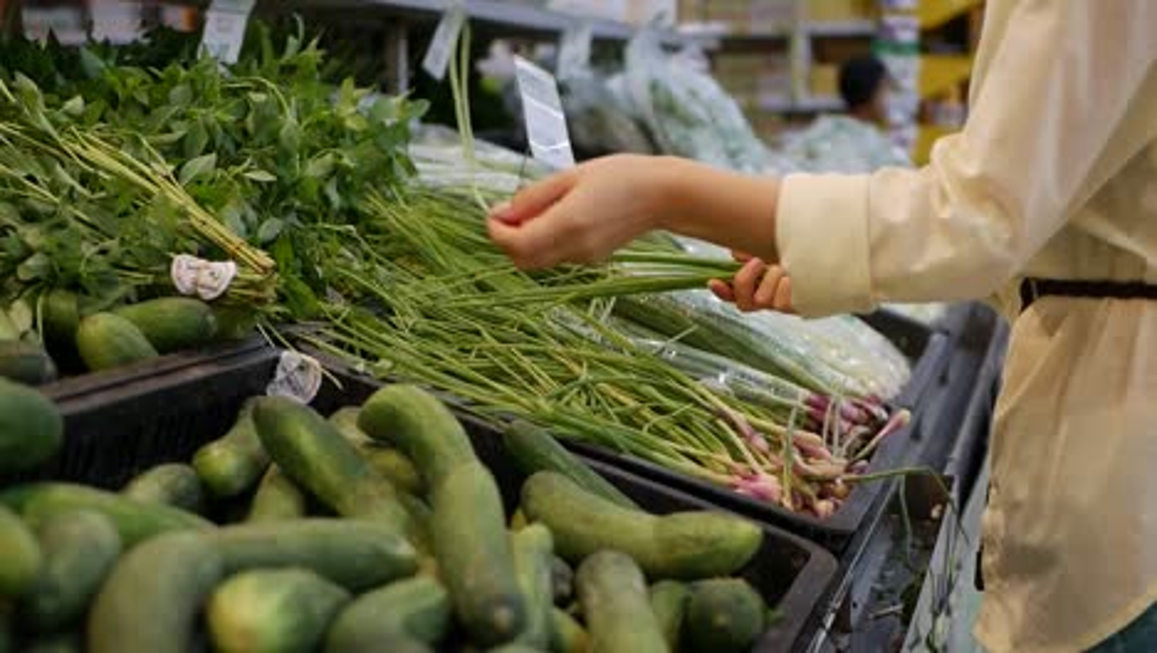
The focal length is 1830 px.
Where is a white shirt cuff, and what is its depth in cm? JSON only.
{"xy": [826, 243], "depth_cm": 138.7}
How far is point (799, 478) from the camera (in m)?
1.731
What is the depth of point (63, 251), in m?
1.583
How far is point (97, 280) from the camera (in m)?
1.593
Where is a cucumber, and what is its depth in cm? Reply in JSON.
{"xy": [639, 533], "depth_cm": 140.6}
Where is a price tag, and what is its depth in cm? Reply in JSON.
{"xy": [542, 115], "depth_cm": 188.0}
